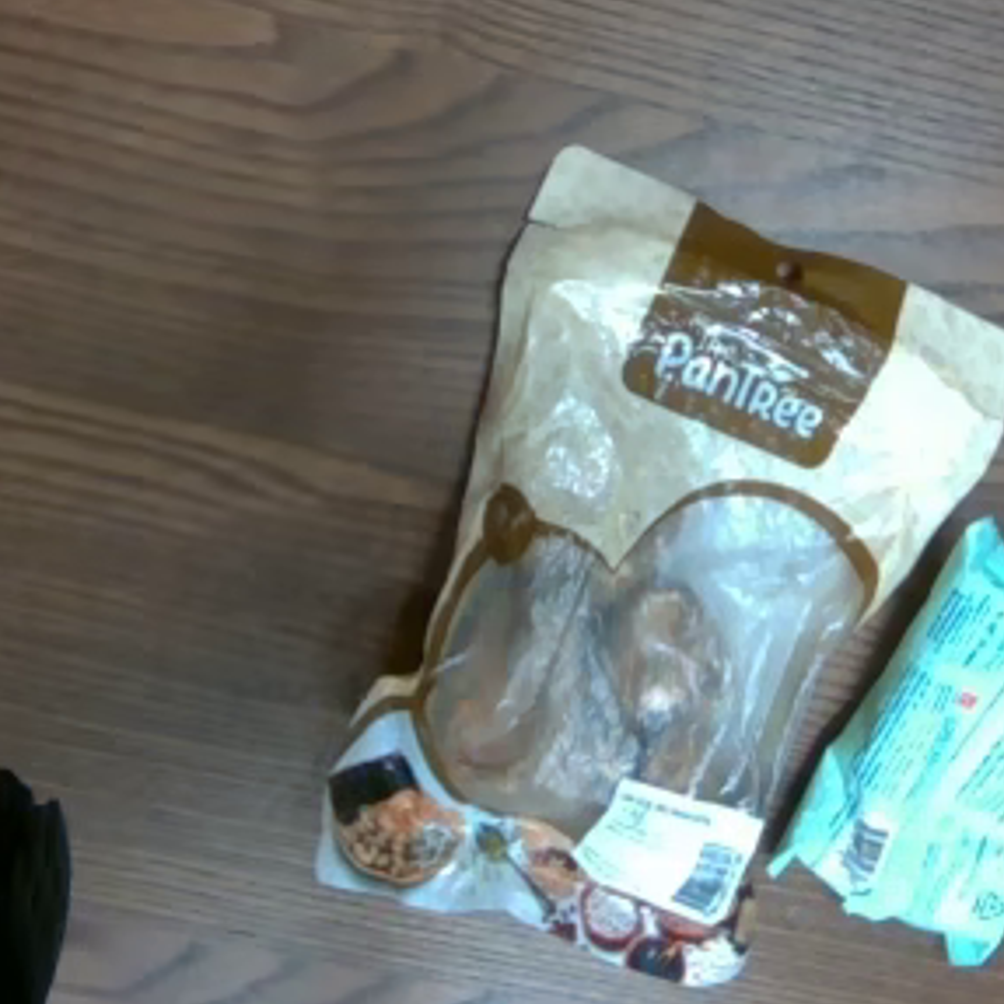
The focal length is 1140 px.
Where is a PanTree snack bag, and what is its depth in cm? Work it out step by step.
Pixel: (750, 400)
Opposite edges: (519, 919), (793, 253)
Span in pixels = sqrt((793 - 519)^2 + (919 - 253)^2) = 720 px
Physical span: about 21.3 cm
Distance from the camera = focal length * physical span / span in pixels = 1140 * 21.3 / 720 = 33.7 cm
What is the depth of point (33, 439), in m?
0.34
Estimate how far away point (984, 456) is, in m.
0.34
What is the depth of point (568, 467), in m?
0.32
